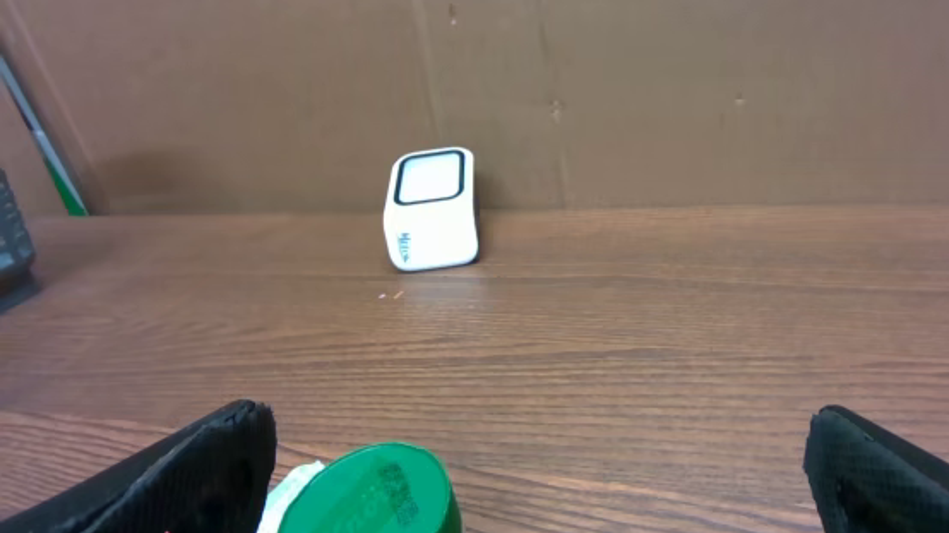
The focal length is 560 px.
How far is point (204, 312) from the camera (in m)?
0.535
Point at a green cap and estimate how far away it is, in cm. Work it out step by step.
Location: (379, 496)
Edge pixels: (302, 490), (451, 490)
Size in pixels = 451 - 302 = 149 px
True size ≈ 6.1 cm
Distance from the camera = focal length × true size / size in pixels = 560 × 6.1 / 149 = 22.9 cm
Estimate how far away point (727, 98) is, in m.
0.556
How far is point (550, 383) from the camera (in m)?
0.383
